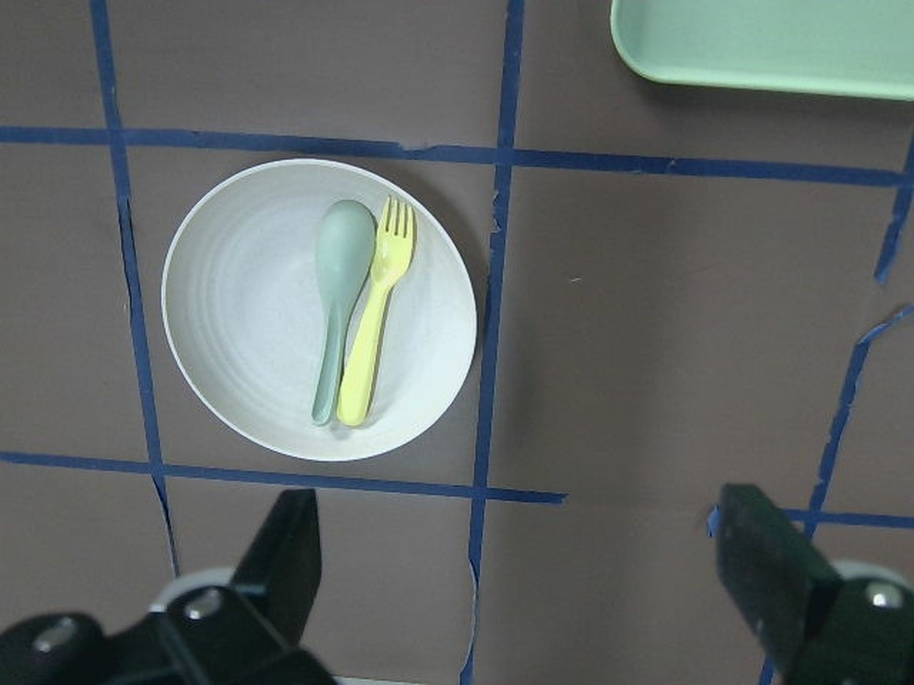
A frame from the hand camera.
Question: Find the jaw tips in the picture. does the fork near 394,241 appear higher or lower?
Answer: higher

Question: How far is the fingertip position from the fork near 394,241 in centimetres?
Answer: around 27.6 cm

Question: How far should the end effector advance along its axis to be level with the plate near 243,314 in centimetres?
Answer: around 28.4 cm

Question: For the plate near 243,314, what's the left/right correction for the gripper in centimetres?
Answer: left by 16.7 cm

